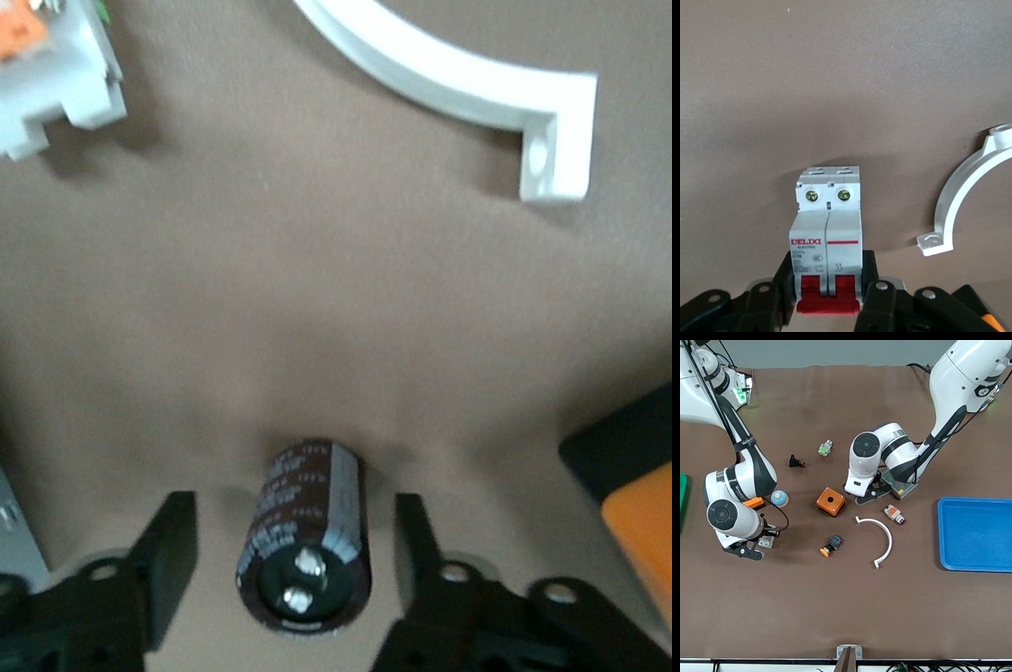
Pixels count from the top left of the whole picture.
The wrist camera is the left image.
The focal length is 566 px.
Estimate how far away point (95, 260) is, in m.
0.153
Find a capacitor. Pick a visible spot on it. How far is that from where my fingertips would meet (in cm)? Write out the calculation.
Where the fingertips would meet: pixel (293, 542), depth ~ 16.4 cm
Capacitor: pixel (302, 534), depth ~ 11.8 cm
Forward = object depth - fingertip depth = 11.8 - 16.4 = -4.6 cm
Right of the fingertips ~ 0.5 cm
Down from the fingertips ~ -1.9 cm
Distance = sqrt(forward**2 + right**2 + down**2) = sqrt((-4.6)**2 + 0.5**2 + (-1.9)**2) = 5.0 cm
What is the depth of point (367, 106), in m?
0.143
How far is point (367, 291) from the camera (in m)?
0.153
